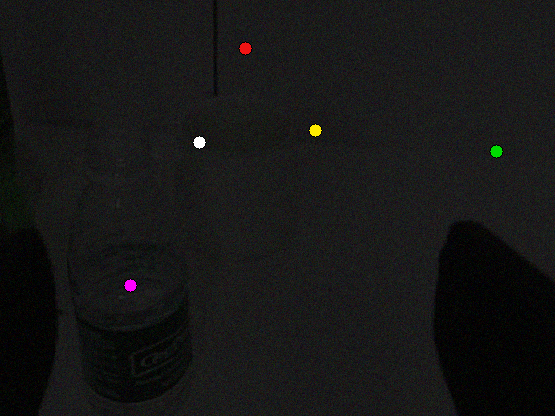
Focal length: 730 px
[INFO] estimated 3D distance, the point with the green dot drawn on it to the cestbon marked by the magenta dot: 15 inches
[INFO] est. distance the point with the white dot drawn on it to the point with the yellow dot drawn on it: 6 inches
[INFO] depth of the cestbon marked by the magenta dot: 13 inches
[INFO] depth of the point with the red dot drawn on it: 22 inches
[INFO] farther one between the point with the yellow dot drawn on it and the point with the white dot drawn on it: the point with the yellow dot drawn on it
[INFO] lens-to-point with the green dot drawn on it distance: 24 inches
